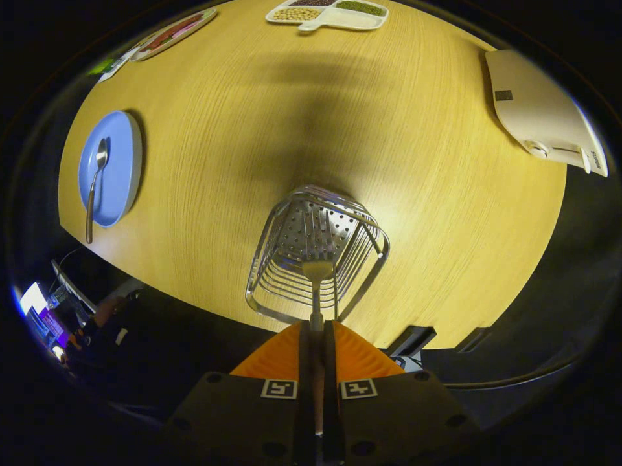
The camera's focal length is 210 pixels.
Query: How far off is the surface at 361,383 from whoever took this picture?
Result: 5.9 centimetres
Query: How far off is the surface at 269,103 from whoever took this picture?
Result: 17.6 centimetres
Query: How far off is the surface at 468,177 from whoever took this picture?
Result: 18.4 centimetres
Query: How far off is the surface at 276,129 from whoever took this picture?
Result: 18.7 centimetres
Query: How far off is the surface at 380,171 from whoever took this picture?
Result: 19.4 centimetres
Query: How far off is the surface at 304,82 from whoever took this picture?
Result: 16.4 centimetres
